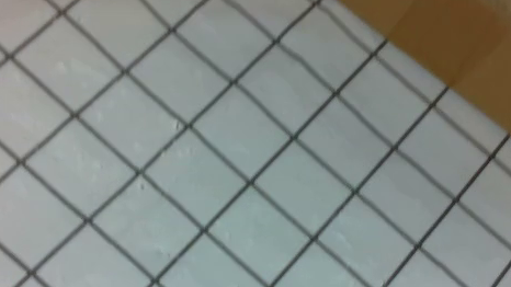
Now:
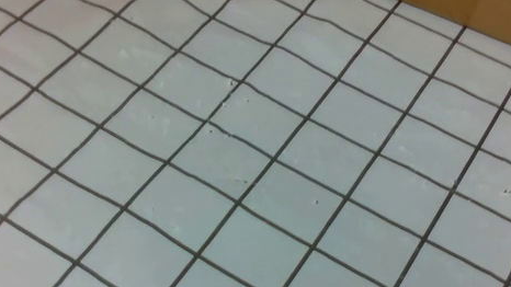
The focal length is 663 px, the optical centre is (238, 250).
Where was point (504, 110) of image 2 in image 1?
[459, 202]
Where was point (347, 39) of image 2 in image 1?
[315, 88]
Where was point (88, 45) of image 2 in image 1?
[23, 49]
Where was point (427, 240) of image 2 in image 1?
out of view
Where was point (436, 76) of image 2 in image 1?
[400, 148]
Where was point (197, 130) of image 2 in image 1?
[129, 183]
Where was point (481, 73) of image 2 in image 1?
[448, 153]
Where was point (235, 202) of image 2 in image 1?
[153, 278]
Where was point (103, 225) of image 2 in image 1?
out of view
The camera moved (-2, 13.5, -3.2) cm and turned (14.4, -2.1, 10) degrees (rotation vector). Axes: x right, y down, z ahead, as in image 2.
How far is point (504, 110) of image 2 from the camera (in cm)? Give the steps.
In image 1: (459, 202)
Lens distortion: small
Without the rotation = (459, 202) rotated by (-14.4, 2.1, -10) degrees = (491, 329)
Disparity in y = 329 - 110 = 219 px
Pixels from centre = 329 - 250 = 79 px
Depth = (focal length · move down - pixels from centre · move ahead) / disparity = (663 · 13.5 - 79 · (-3.2)) / 219 = (8950.5 - (-252.8)) / 219 = 9203.3 / 219 = 42.0 cm
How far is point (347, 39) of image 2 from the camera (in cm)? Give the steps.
In image 1: (315, 88)
Lens distortion: small
Without the rotation = (315, 88) rotated by (-14.4, 2.1, -10) degrees = (323, 244)
Disparity in y = 244 - 39 = 205 px
Pixels from centre = 244 - 250 = -6 px
Depth = (focal length · move down - pixels from centre · move ahead) / disparity = (663 · 13.5 - (-6) · (-3.2)) / 205 = (8950.5 - 19.2) / 205 = 8931.3 / 205 = 43.6 cm
